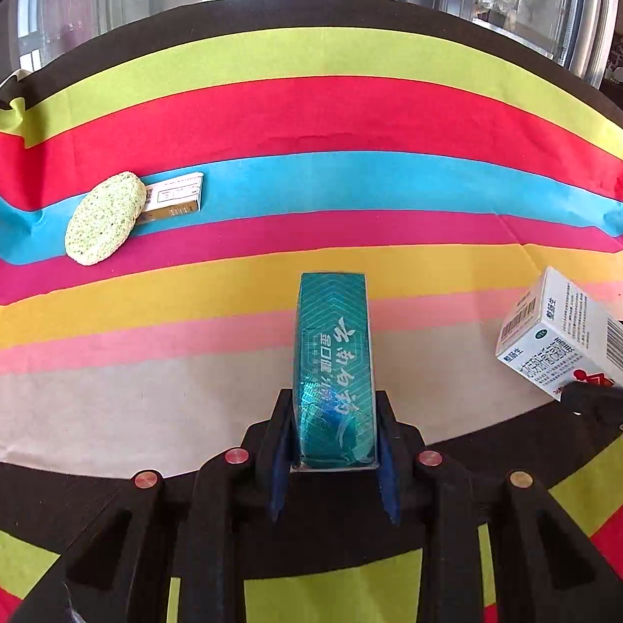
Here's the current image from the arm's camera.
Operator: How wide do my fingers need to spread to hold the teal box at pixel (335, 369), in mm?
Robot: Looks like 25 millimeters.
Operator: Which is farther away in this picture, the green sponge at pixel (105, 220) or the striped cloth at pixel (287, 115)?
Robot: The farther one is the striped cloth.
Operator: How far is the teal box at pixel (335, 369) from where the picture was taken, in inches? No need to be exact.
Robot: 4 inches, roughly.
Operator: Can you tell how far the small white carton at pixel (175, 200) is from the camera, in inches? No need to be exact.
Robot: Estimated at 8 inches.
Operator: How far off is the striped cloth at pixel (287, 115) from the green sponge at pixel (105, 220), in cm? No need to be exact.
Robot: That's roughly 17 centimeters.
